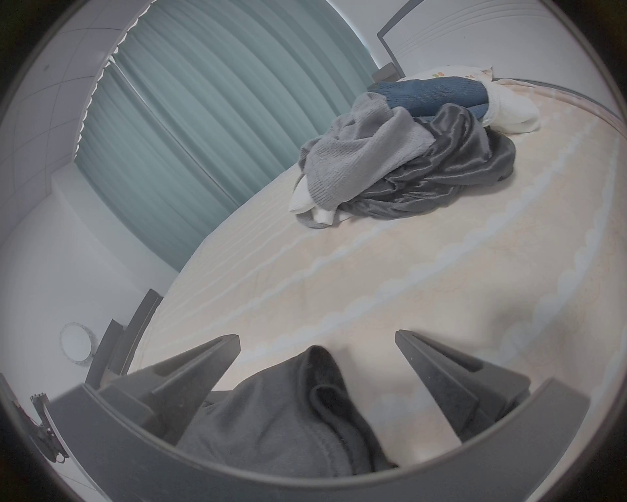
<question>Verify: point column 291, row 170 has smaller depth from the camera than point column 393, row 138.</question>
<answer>No.</answer>
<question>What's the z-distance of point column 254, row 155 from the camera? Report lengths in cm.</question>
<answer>129.7</answer>
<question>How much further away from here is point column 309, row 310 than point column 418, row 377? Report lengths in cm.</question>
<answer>8.7</answer>
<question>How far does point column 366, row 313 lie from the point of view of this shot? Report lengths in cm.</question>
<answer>12.6</answer>
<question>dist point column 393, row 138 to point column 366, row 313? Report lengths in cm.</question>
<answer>17.5</answer>
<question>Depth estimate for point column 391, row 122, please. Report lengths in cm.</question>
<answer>13.9</answer>
